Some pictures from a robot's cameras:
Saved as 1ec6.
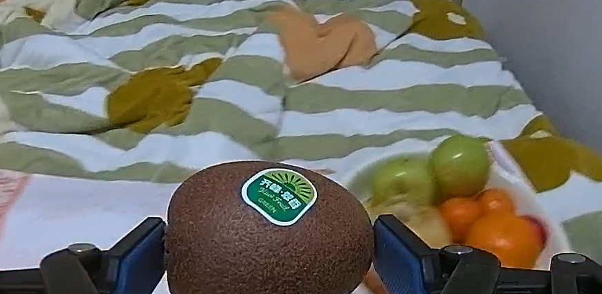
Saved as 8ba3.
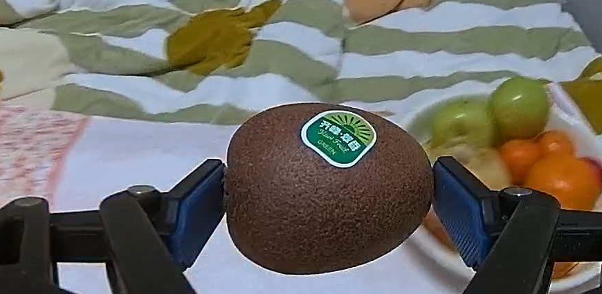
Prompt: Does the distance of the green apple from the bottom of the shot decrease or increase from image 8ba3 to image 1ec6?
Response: Decrease

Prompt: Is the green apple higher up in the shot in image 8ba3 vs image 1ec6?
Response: Yes

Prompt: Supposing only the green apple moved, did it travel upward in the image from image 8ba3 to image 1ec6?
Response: No

